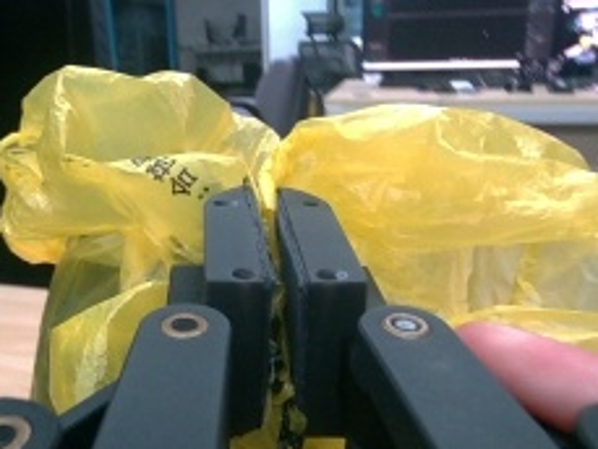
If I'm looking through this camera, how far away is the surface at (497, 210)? ~14.2 centimetres.
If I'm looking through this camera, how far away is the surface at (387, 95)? ~173.4 centimetres.
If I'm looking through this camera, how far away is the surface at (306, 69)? ~329.7 centimetres.
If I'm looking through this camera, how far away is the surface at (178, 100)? ~16.0 centimetres.
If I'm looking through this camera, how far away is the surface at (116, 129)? ~15.4 centimetres.
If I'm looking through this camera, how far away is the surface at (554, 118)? ~152.5 centimetres.
